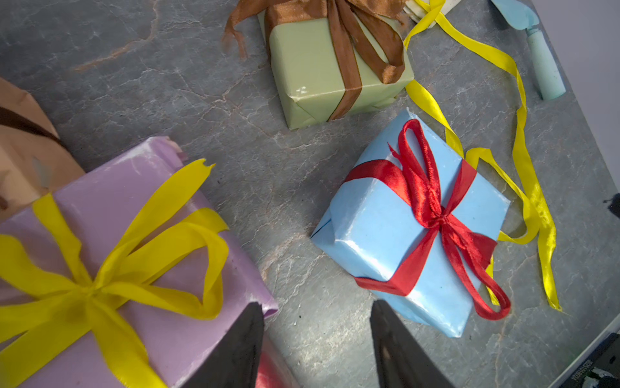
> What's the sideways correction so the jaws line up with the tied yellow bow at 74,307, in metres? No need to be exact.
left 0.13
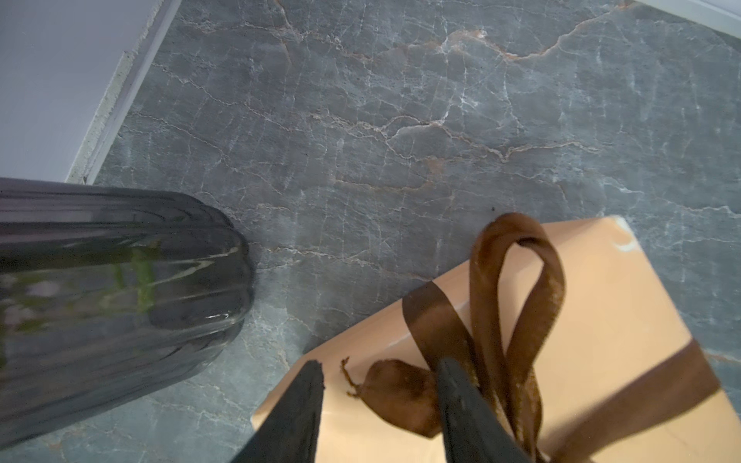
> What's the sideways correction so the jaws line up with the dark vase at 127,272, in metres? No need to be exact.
left 0.09
